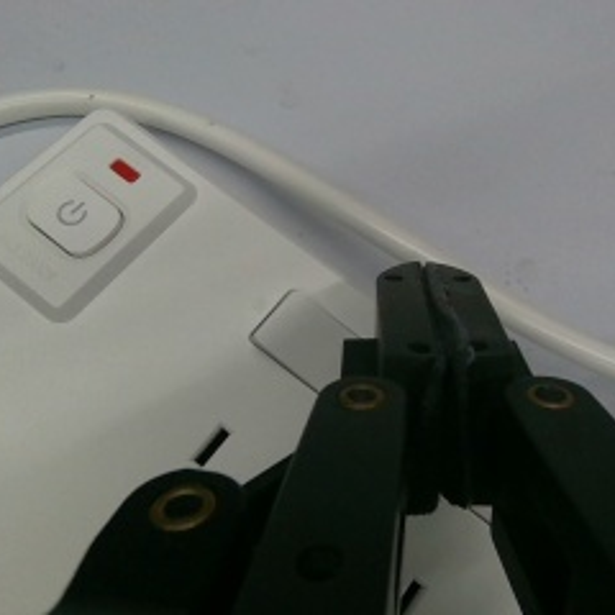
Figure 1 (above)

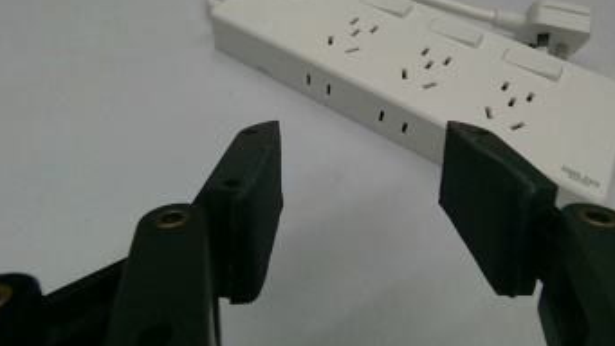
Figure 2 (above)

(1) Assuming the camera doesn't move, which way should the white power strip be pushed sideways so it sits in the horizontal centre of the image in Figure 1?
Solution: Right.
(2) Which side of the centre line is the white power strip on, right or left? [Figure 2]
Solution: Right.
